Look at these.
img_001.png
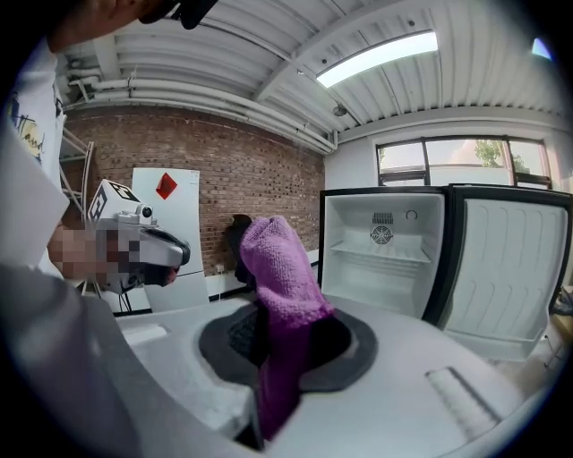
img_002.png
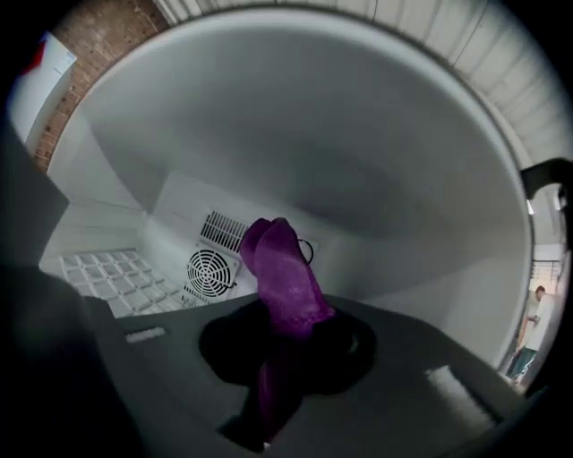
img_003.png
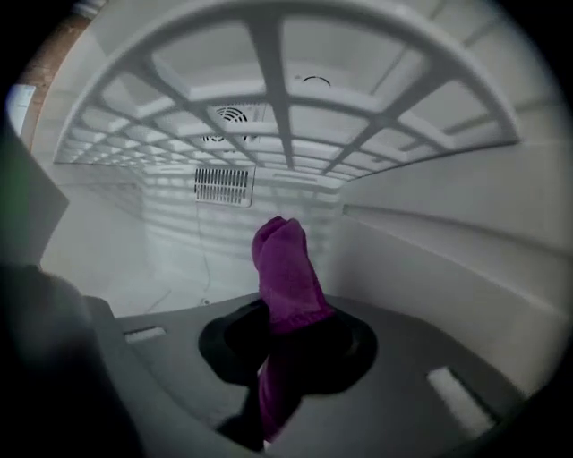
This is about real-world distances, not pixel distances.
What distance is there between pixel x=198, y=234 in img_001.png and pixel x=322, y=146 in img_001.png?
It's about 8.1 feet.
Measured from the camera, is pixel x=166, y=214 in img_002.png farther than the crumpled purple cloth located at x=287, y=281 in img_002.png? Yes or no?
Yes
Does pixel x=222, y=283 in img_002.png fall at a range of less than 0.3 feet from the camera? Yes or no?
No
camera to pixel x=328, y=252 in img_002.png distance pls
Depth: 0.7 feet.
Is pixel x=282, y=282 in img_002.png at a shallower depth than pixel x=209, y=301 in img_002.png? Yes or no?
Yes
